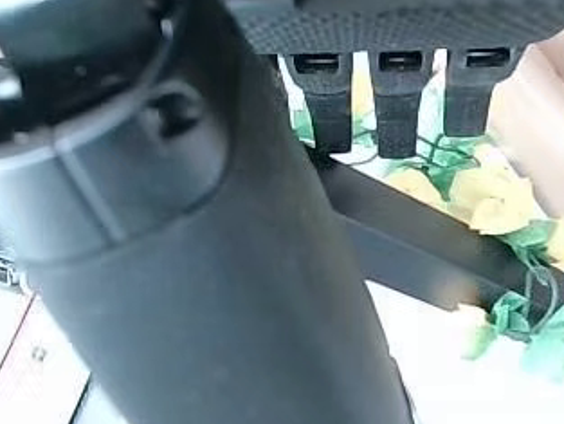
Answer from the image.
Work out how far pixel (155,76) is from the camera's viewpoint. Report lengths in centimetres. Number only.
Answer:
5.3
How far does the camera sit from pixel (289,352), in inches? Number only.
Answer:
2.6
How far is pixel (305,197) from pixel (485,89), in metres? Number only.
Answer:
0.091
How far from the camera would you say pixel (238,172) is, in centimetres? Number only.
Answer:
5.8
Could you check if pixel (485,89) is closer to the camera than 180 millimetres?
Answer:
Yes
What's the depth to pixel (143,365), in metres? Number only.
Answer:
0.063
